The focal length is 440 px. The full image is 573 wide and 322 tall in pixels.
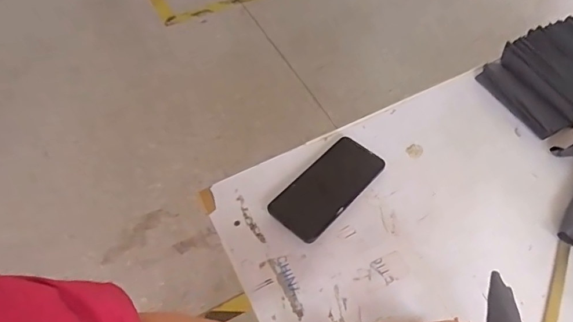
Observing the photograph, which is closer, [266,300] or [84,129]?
[266,300]

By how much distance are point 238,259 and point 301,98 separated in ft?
4.185

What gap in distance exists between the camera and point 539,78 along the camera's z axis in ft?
2.109

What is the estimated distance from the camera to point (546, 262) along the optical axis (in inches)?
20.17

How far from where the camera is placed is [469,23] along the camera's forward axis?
2294mm

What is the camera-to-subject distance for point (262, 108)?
1.797m

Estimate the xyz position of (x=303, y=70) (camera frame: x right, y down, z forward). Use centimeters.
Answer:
(7.3, -36.8, 182.4)

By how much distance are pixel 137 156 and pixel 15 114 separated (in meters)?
0.725

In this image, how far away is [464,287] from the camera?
0.504 metres

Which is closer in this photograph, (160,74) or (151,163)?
(151,163)

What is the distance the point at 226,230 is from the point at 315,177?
137mm

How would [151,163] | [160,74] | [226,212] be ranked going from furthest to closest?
[160,74]
[151,163]
[226,212]

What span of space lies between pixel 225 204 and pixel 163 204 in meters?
1.047

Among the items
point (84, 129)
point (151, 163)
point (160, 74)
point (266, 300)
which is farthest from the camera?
point (160, 74)

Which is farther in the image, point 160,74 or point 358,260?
point 160,74

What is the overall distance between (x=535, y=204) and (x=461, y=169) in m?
0.106

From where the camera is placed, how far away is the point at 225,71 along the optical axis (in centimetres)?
197.5

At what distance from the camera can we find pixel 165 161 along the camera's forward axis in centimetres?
168.9

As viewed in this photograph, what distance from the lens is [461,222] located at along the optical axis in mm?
558

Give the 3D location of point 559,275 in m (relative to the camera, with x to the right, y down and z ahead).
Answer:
(0.334, 0.141, 0.503)

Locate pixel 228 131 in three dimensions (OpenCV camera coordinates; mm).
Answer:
(-221, -111, 1754)

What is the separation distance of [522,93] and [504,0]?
1.988 m

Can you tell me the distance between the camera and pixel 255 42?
6.573ft
